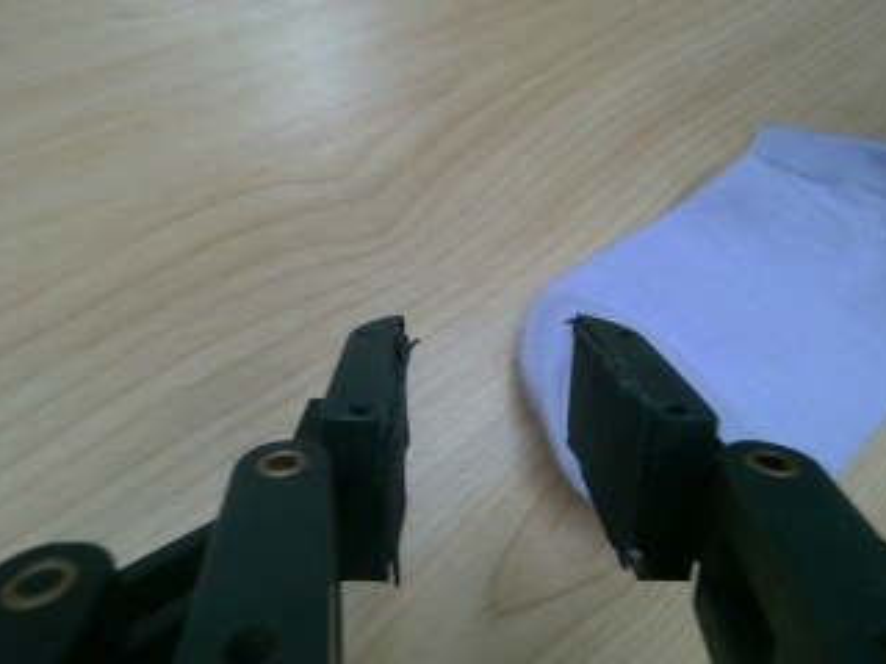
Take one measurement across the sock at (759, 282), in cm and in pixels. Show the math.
Actual size: about 8.6 cm
Edge pixels: (695, 194), (871, 435)
Size in the image = sqrt((871 - 695)^2 + (435 - 194)^2) = 298 px
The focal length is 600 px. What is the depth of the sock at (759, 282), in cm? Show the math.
Depth = focal length * actual size / size in the image = 600 * 8.6 / 298 = 17.3 cm
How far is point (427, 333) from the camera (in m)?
0.158
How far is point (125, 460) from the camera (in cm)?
13.4
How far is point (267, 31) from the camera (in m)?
0.216
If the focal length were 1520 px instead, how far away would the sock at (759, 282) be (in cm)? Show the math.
Depth = focal length * actual size / size in the image = 1520 * 8.6 / 298 = 43.9 cm
